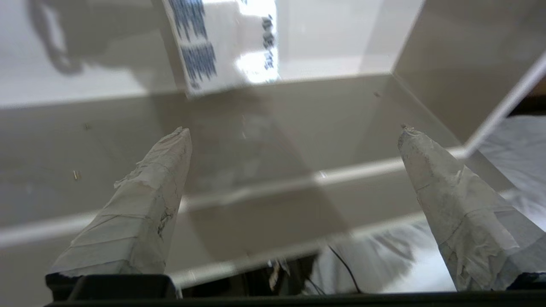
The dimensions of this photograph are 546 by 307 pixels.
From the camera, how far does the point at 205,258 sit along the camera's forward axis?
7.90 inches

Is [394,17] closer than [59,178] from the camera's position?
No

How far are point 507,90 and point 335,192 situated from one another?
18.0 cm

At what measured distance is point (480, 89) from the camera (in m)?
0.27

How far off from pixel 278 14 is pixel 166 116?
6.22 inches

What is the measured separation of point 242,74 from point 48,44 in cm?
17.8

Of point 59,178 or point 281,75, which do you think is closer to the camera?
point 59,178

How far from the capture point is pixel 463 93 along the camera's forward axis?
283 millimetres

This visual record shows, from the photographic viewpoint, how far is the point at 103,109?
0.922ft

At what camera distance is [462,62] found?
280 mm

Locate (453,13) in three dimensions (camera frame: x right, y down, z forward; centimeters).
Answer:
(18.4, -14.6, 28.1)

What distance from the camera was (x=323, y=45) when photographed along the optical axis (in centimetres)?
32.6

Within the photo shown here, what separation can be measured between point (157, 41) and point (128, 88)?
0.211 feet

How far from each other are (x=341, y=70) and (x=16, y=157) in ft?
1.15

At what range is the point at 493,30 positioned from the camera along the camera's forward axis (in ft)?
0.81

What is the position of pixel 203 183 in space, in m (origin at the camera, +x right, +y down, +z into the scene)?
(-0.062, 0.026, 0.238)

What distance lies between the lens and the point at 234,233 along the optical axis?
0.21 metres

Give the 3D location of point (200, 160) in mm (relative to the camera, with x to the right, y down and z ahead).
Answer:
(-69, 6, 255)

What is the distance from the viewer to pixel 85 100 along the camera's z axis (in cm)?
28.4

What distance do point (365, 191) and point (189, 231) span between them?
0.16 metres
